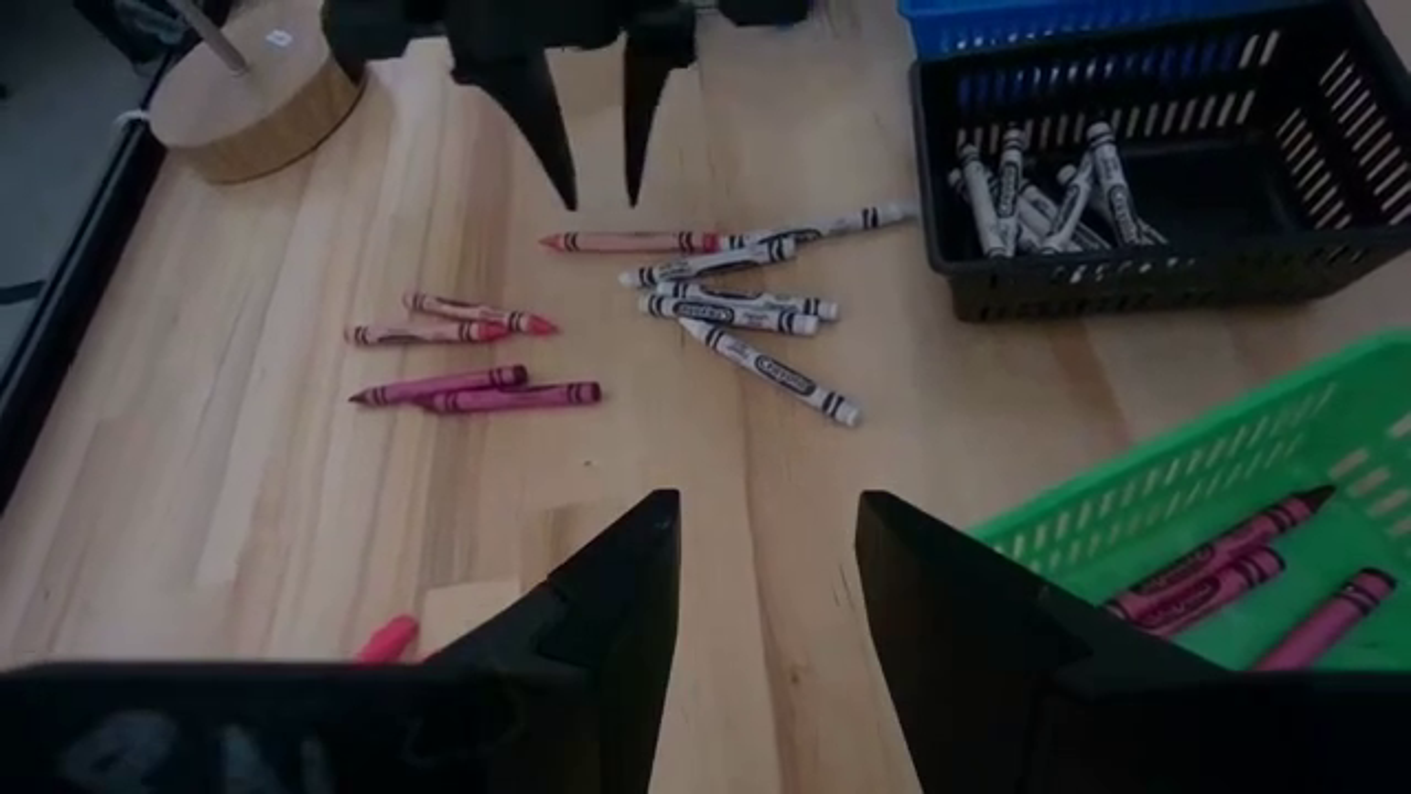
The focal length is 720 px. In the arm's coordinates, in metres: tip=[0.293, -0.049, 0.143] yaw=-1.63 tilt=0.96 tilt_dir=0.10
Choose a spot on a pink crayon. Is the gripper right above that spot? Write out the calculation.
Pink crayon: pixel (1363, 592)
Where the gripper would land: (845, 712)
Error right in the picture ≈ 0.152 m
Error up in the picture ≈ 0.024 m
Picture right, in the arm's axes = (cos(yaw), sin(yaw)) = (cos(-1.63), sin(-1.63)) = (-0.059, -0.998)
Picture up, in the arm's axes = (-sin(yaw), cos(yaw)) = (0.998, -0.059)
Move = error right * picture right + error up * picture up = 0.152 * (-0.059, -0.998) + 0.024 * (0.998, -0.059) = (0.015, -0.153) m
Target = tip + move = (0.293, -0.049) + (0.015, -0.153) = (0.308, -0.202) m
Length of the move = sqrt(0.015^2 + (-0.153)^2) = 0.154 m
Lined up (within 0.02 m)? 0.154 >= 0.02, so no
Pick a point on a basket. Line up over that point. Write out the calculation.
Basket: pixel (1251, 102)
Where the gripper would land: (845, 712)
Error right in the picture ≈ 0.185 m
Error up in the picture ≈ 0.212 m
Picture right, in the arm's axes = (cos(yaw), sin(yaw)) = (cos(-1.63), sin(-1.63)) = (-0.059, -0.998)
Picture up, in the arm's axes = (-sin(yaw), cos(yaw)) = (0.998, -0.059)
Move = error right * picture right + error up * picture up = 0.185 * (-0.059, -0.998) + 0.212 * (0.998, -0.059) = (0.201, -0.197) m
Target = tip + move = (0.293, -0.049) + (0.201, -0.197) = (0.494, -0.246) m
Length of the move = sqrt(0.201^2 + (-0.197)^2) = 0.281 m
Lined up before moving (within 0.02 m)? 0.281 >= 0.02, so no
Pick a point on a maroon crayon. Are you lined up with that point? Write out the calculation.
Maroon crayon: pixel (1286, 514)
Where the gripper would land: (845, 712)
Error right in the picture ≈ 0.141 m
Error up in the picture ≈ 0.048 m
Picture right, in the arm's axes = (cos(yaw), sin(yaw)) = (cos(-1.63), sin(-1.63)) = (-0.059, -0.998)
Picture up, in the arm's axes = (-sin(yaw), cos(yaw)) = (0.998, -0.059)
Move = error right * picture right + error up * picture up = 0.141 * (-0.059, -0.998) + 0.048 * (0.998, -0.059) = (0.040, -0.144) m
Target = tip + move = (0.293, -0.049) + (0.040, -0.144) = (0.333, -0.193) m
Length of the move = sqrt(0.040^2 + (-0.144)^2) = 0.149 m
Lined up (within 0.02 m)? 0.149 >= 0.02, so no
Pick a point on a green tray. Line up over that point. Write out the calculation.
Green tray: pixel (1315, 431)
Where the gripper would land: (845, 712)
Error right in the picture ≈ 0.150 m
Error up in the picture ≈ 0.068 m
Picture right, in the arm's axes = (cos(yaw), sin(yaw)) = (cos(-1.63), sin(-1.63)) = (-0.059, -0.998)
Picture up, in the arm's axes = (-sin(yaw), cos(yaw)) = (0.998, -0.059)
Move = error right * picture right + error up * picture up = 0.150 * (-0.059, -0.998) + 0.068 * (0.998, -0.059) = (0.059, -0.154) m
Target = tip + move = (0.293, -0.049) + (0.059, -0.154) = (0.352, -0.203) m
Length of the move = sqrt(0.059^2 + (-0.154)^2) = 0.165 m
Lined up before moving (within 0.02 m)? 0.165 >= 0.02, so no
